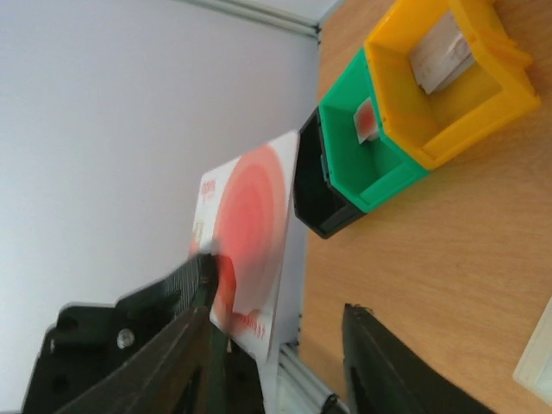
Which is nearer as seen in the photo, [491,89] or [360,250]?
[491,89]

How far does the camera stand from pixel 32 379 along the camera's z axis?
141 mm

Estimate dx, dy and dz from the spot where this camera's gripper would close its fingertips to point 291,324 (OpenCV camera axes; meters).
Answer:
(0.039, 0.237, 0.669)

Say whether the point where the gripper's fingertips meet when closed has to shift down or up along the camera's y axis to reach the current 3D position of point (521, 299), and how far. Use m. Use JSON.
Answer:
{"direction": "down", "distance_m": 0.051}

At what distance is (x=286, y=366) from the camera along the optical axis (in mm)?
729

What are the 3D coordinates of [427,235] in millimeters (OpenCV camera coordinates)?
(184, 37, 404)

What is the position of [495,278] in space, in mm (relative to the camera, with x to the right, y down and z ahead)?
(212, 70, 321)

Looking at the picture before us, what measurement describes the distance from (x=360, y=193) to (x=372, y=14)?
308 millimetres

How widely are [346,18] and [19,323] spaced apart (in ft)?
2.592

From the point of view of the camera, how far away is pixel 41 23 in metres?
0.592

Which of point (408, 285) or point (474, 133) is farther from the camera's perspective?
point (408, 285)

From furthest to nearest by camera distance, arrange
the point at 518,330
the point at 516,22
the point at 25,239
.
the point at 25,239, the point at 516,22, the point at 518,330

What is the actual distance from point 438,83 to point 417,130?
60mm

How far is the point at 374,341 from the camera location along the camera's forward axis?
0.070 metres

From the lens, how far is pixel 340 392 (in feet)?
1.788

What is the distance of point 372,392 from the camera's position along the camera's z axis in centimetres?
7.1

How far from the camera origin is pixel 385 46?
1.360 ft

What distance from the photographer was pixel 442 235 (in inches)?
15.07

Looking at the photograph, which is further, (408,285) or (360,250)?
(360,250)

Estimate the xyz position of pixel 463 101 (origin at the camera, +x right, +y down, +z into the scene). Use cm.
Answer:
(20.7, -11.3, 36.7)

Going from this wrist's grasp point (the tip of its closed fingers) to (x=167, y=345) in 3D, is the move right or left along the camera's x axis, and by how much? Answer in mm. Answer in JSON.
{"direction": "left", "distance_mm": 22}

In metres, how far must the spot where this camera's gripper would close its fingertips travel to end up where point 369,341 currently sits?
0.031

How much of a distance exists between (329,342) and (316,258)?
0.503 feet

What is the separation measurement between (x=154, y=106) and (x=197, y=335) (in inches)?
25.90

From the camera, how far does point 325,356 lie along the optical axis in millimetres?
593

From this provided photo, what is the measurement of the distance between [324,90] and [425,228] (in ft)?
1.257

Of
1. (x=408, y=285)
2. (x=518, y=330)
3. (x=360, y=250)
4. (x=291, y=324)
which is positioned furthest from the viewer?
(x=291, y=324)
